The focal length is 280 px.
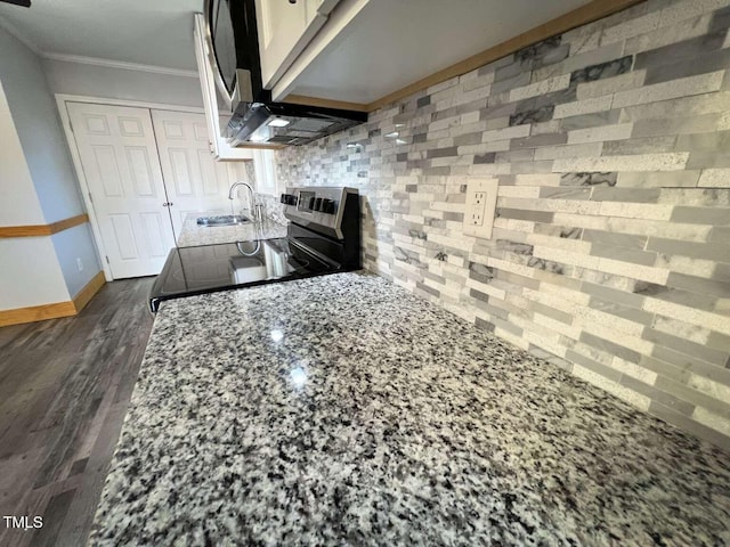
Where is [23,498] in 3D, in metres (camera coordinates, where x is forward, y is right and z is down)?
(1.06, -1.30, 0.86)

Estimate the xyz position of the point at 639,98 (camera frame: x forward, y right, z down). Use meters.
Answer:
(0.38, 0.38, -0.24)

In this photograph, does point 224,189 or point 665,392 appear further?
point 224,189

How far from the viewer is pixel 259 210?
2549 mm

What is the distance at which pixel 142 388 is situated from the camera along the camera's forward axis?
0.47m

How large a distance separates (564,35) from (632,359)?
52 cm

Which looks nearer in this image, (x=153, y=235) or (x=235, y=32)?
(x=235, y=32)

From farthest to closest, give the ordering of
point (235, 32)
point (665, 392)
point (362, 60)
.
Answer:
point (235, 32), point (362, 60), point (665, 392)

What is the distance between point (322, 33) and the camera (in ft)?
1.50

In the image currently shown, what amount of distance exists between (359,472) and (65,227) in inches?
140

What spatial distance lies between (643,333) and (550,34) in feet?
1.61

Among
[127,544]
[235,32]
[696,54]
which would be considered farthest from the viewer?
[235,32]

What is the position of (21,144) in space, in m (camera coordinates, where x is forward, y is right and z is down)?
(2.07, -2.56, -0.96)

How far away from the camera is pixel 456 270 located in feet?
2.32

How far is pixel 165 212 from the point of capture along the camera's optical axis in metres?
3.38

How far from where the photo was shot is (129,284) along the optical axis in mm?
3223

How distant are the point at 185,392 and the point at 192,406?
1.6 inches

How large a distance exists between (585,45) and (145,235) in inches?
164

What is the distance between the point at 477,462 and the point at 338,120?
3.23ft

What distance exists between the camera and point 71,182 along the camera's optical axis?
2.81 m

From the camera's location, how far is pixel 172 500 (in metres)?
0.30

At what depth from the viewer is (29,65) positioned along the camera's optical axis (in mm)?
2367

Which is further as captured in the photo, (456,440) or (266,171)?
(266,171)
